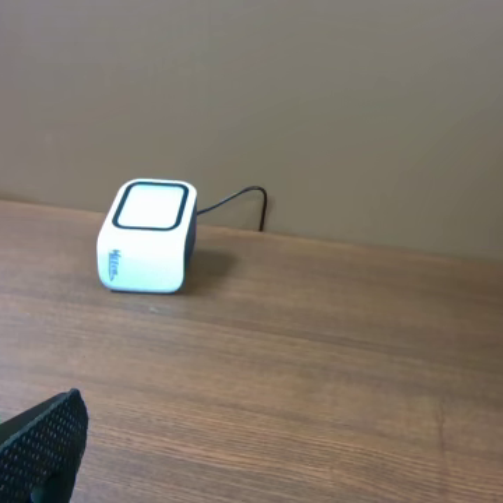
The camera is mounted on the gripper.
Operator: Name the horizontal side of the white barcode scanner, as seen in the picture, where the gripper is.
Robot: right
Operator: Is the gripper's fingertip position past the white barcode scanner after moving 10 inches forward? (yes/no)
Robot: No
